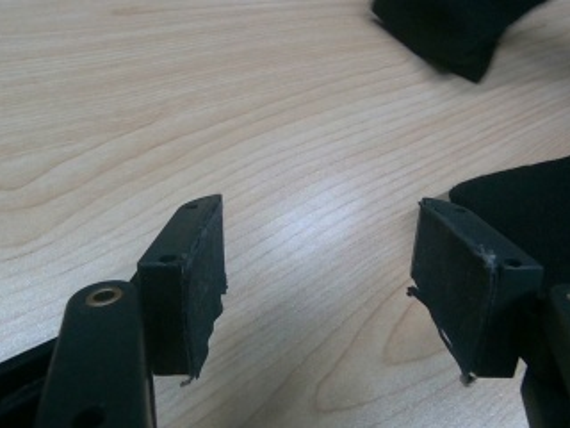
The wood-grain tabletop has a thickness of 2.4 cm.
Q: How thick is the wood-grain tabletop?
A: The wood-grain tabletop is 2.4 cm thick.
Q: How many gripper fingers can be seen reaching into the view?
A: Two
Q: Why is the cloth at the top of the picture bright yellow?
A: The cloth at the top isn't yellow; it is black.
Q: Is the surface at (73, 270) nearer than 7 cm to the camera or not?
A: No.
Q: From the camera's point of view, is the surface at (132, 157) or the surface at (273, 63) farther away?
A: The surface at (273, 63) lies farther out.
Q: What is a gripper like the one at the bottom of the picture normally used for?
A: Grasping and holding objects
